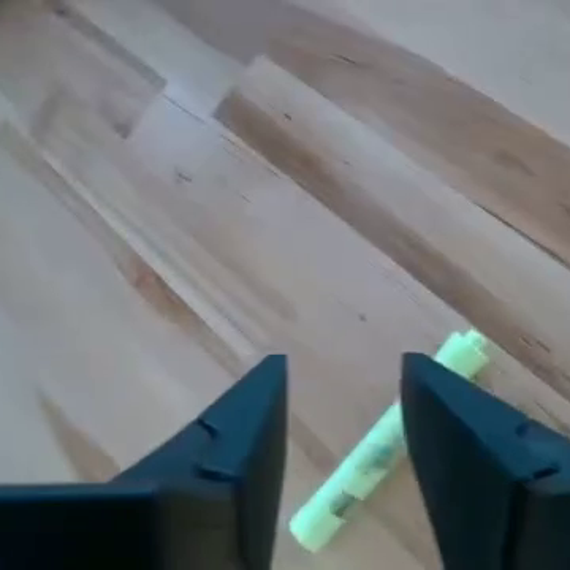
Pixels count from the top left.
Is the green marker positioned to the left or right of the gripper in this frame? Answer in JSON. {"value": "right"}
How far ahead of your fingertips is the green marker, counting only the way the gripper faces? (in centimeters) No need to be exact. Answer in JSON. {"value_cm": 10}
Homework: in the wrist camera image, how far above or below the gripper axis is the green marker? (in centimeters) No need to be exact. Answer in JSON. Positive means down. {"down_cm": 10}
